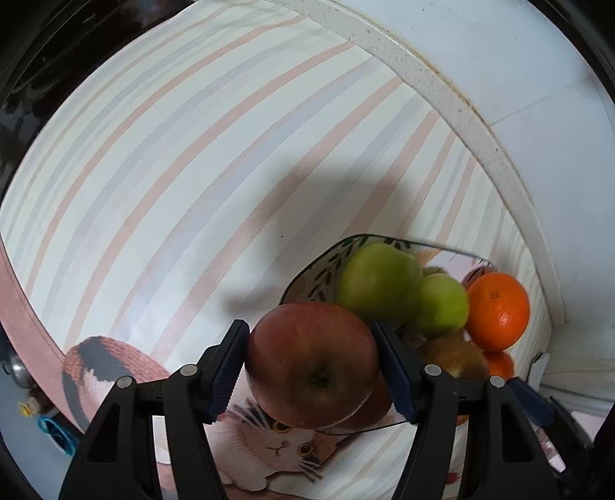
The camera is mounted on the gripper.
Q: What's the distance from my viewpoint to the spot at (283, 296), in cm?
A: About 14 centimeters.
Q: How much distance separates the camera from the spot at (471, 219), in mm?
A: It's about 236 millimeters away.
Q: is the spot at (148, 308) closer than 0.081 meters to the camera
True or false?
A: false
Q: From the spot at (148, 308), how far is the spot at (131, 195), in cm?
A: I'd say 9 centimeters.
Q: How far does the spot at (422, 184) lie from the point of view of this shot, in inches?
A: I'd say 8 inches.
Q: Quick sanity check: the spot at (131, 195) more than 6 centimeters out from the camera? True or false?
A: true
